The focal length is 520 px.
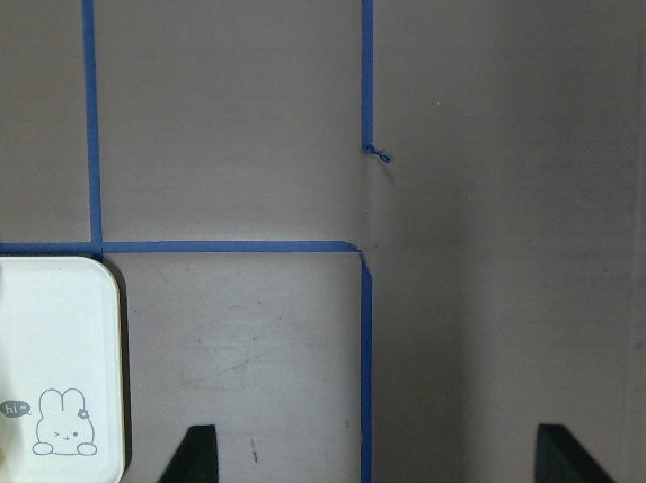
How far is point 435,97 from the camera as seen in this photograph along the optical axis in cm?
45.1

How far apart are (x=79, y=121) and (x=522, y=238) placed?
40.3 centimetres

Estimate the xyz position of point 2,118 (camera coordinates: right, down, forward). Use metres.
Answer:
(-0.280, -0.108, 0.467)

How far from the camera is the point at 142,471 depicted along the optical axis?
0.488 meters

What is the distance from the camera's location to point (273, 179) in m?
0.461

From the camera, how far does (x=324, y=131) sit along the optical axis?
456mm

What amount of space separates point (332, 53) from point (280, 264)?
189 mm

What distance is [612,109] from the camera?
1.464 ft

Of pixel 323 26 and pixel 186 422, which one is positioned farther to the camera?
pixel 186 422

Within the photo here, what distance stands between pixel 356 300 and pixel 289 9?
259 mm

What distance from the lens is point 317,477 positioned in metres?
0.482

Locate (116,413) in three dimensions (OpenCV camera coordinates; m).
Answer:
(-0.188, 0.157, 0.481)

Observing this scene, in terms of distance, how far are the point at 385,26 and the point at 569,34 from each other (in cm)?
16.0

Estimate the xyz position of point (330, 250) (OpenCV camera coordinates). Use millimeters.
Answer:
(7, 8, 464)

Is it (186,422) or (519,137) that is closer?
(519,137)

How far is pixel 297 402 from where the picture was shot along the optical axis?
1.563ft

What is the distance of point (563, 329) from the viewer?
46.2cm

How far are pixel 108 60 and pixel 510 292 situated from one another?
407mm

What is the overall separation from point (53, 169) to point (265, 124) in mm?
191

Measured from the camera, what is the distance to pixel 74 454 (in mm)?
487
